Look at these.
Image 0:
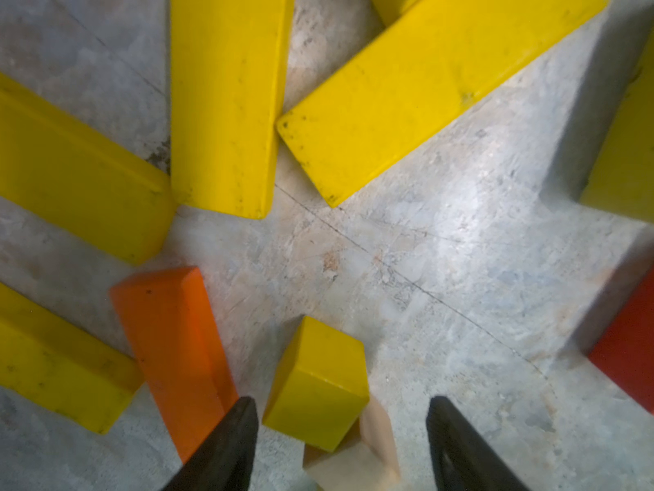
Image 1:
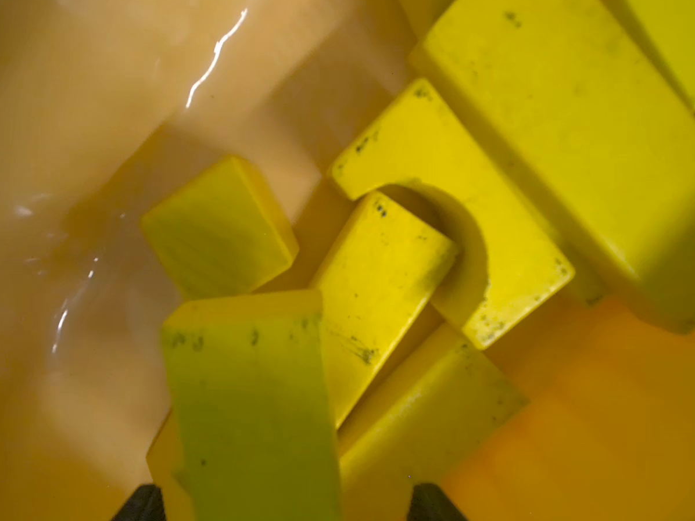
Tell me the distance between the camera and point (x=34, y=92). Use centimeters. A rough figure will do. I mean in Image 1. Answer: 7 centimeters.
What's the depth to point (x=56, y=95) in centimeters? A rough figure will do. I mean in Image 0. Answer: 10 centimeters.
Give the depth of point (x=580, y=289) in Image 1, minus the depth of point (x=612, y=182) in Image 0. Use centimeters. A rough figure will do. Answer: 3 centimeters.
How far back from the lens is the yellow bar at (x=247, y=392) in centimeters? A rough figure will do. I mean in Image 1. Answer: 7 centimeters.
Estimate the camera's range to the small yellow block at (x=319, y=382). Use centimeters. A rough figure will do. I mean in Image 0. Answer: 9 centimeters.
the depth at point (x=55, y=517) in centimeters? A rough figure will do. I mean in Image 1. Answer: 11 centimeters.
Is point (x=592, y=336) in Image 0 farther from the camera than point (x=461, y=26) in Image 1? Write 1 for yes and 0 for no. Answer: 1
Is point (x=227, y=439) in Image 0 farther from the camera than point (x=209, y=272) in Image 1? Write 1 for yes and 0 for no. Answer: 0
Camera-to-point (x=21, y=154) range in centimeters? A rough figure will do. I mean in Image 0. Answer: 9 centimeters.
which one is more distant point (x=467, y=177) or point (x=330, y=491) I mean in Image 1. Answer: Point (x=467, y=177).
